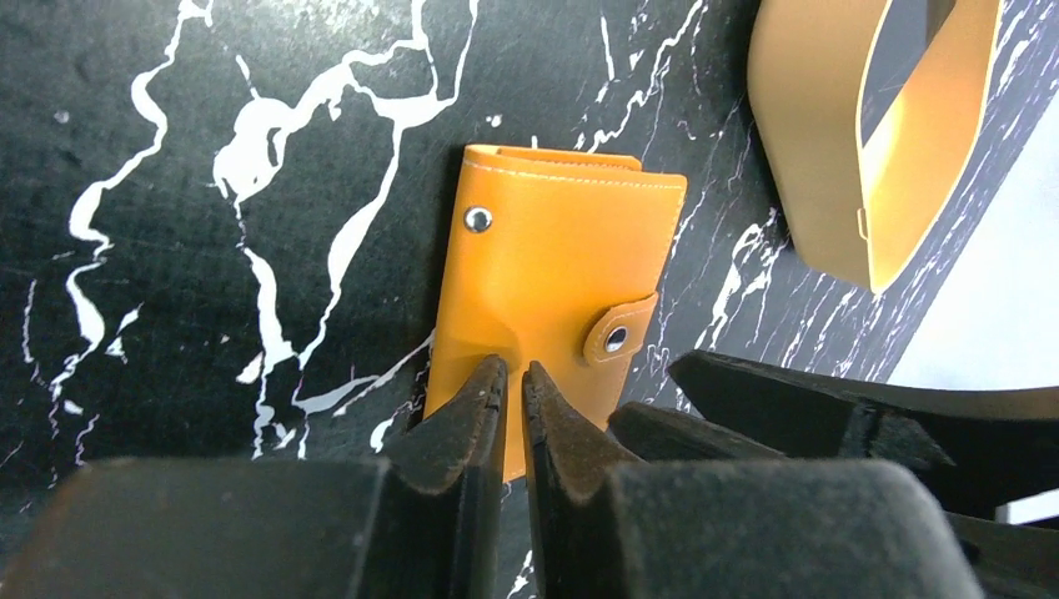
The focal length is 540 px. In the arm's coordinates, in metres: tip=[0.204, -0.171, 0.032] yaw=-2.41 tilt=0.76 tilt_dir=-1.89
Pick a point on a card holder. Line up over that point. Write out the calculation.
Card holder: pixel (563, 215)
Where the gripper would land: (470, 338)
Gap right in the image ~ 0.018 m
Gap up in the image ~ 0.040 m
Image right, in the arm's axes = (cos(yaw), sin(yaw)) = (cos(-2.41), sin(-2.41)) = (-0.744, -0.668)
Image up, in the arm's axes = (-sin(yaw), cos(yaw)) = (0.668, -0.744)
Move = gap right * image right + gap up * image up = 0.018 * (-0.744, -0.668) + 0.040 * (0.668, -0.744) = (0.013, -0.042) m
New position = tip + move = (0.204, -0.171) + (0.013, -0.042) = (0.217, -0.213) m
Length of the move = sqrt(0.013**2 + (-0.042)**2) = 0.044 m
Lined up already (within 0.02 m)? 0.044 >= 0.02, so no
